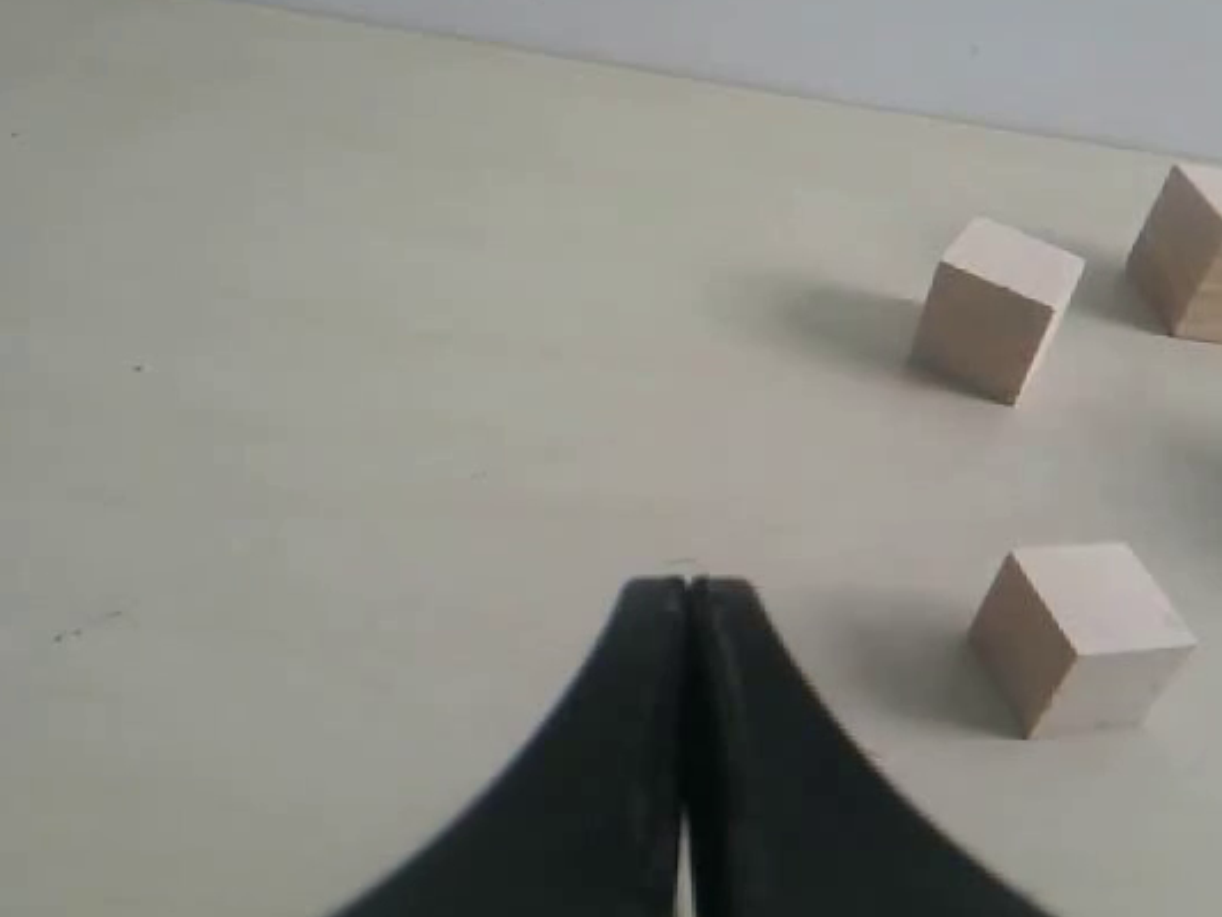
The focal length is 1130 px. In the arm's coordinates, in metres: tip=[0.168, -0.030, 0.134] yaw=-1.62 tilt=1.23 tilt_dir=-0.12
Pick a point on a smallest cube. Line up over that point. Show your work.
Smallest cube: at (1083, 637)
Going straight down, the gripper lands: below the picture
Error right in the picture ≈ 0.131 m
Error up in the picture ≈ 0.116 m
Picture right, in the arm's axes = (cos(yaw), sin(yaw)) = (cos(-1.62), sin(-1.62)) = (-0.049, -0.999)
Picture up, in the arm's axes = (-sin(yaw), cos(yaw)) = (0.999, -0.049)
Move = error right × picture right + error up × picture up = 0.131 × (-0.049, -0.999) + 0.116 × (0.999, -0.049) = (0.109, -0.137) m
Goal = tip + move = (0.168, -0.030) + (0.109, -0.137) = (0.277, -0.167) m
Length of the move = √(0.109² + (-0.137)²) = 0.175 m
Lined up already (within 0.02 m)? 0.175 ≥ 0.02, so no
